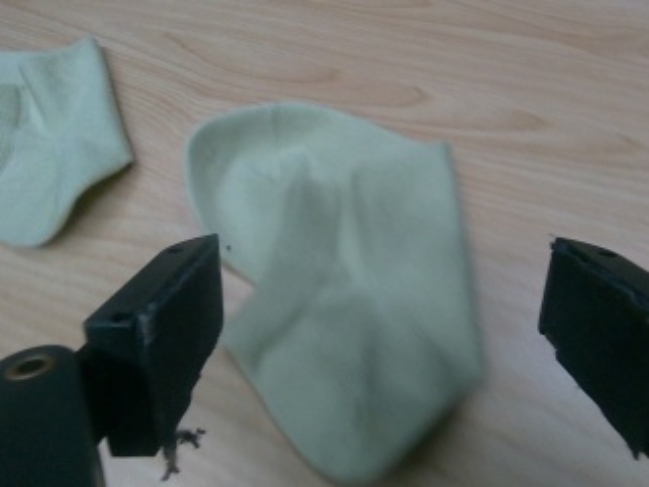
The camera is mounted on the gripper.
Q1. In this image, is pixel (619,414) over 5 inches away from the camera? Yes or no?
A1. no

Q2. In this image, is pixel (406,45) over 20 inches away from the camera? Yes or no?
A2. no

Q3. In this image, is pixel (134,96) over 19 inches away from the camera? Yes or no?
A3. no

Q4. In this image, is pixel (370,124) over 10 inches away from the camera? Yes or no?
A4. no

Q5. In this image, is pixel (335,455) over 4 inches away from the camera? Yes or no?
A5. yes

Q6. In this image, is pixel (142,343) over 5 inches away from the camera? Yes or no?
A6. no

